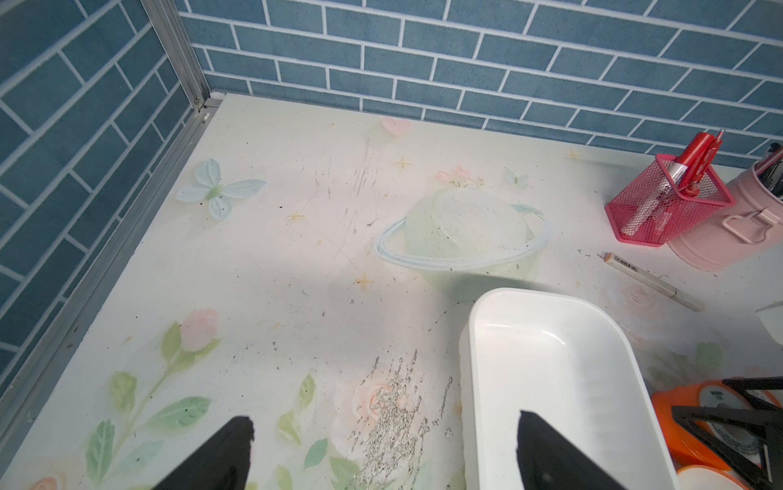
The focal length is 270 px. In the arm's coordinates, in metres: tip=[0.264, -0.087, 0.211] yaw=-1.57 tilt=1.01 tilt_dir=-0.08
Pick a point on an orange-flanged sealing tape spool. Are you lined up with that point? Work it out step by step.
Orange-flanged sealing tape spool: at (686, 448)
Going straight down, the gripper lands at: (356, 428)
Offset right in the image ≈ 0.312 m
Offset up in the image ≈ -0.017 m
Image right, in the arm's axes = (cos(yaw), sin(yaw)) = (cos(-1.57), sin(-1.57)) = (0.001, -1.000)
Image up, in the arm's axes = (-sin(yaw), cos(yaw)) = (1.000, 0.001)
Move = offset right · image right + offset up · image up = 0.312 · (0.001, -1.000) + (-0.017) · (1.000, 0.001) = (-0.017, -0.312) m
Goal = tip + move = (0.264, -0.087) + (-0.017, -0.312) = (0.247, -0.399) m
Distance to move = √((-0.017)² + (-0.312)²) = 0.312 m
Lined up (within 0.02 m)? 0.312 ≥ 0.02, so no
